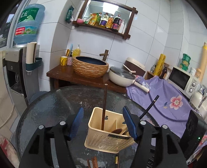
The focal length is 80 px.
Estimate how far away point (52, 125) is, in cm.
25.0
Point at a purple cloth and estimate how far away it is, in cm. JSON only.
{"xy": [161, 97], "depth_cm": 70.4}
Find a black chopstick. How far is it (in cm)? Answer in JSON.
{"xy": [150, 107], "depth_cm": 20.0}
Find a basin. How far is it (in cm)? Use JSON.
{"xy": [90, 67], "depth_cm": 65.0}
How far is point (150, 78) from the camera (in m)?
1.10
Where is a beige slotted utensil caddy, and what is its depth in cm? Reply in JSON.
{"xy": [108, 137], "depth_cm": 15.7}
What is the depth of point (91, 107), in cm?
42.3
